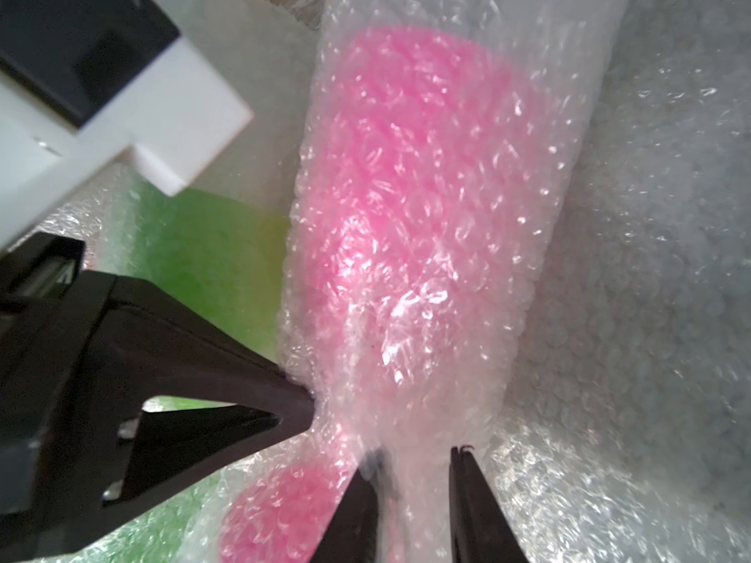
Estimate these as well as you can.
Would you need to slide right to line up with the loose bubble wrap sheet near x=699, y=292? Yes
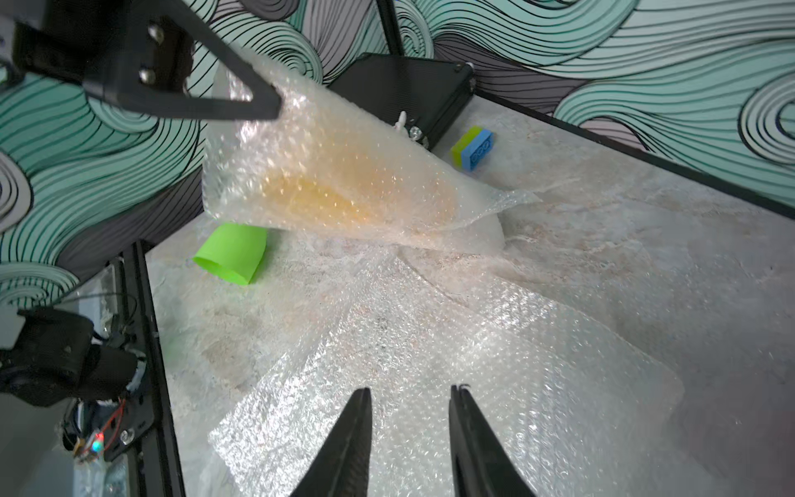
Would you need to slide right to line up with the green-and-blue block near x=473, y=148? Yes
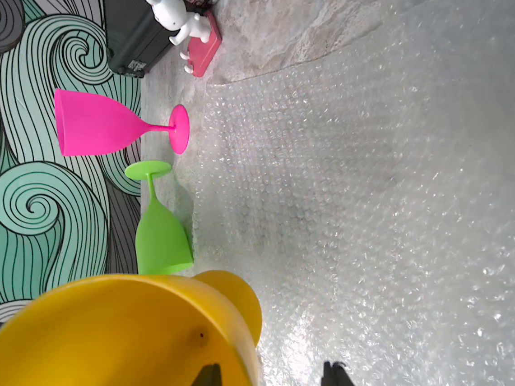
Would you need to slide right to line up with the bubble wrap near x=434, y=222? Yes
